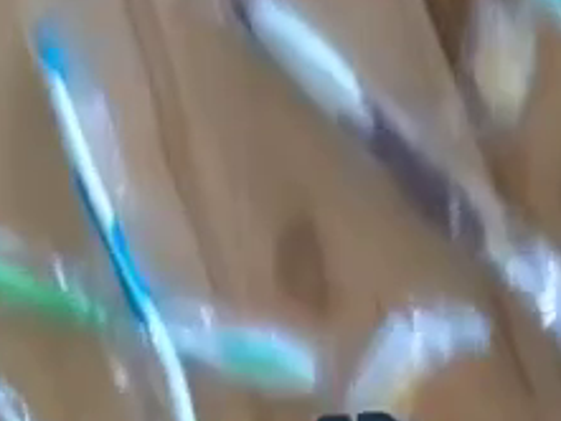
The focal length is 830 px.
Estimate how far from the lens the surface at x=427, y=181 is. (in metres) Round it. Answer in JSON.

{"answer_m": 0.26}

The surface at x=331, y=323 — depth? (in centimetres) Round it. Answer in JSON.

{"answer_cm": 26}

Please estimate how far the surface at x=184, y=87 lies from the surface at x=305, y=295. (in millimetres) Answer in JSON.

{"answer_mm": 84}

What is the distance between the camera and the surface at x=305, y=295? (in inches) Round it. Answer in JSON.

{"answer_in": 10}

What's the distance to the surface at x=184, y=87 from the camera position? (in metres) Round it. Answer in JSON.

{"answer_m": 0.29}

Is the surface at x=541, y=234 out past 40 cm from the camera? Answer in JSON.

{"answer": false}

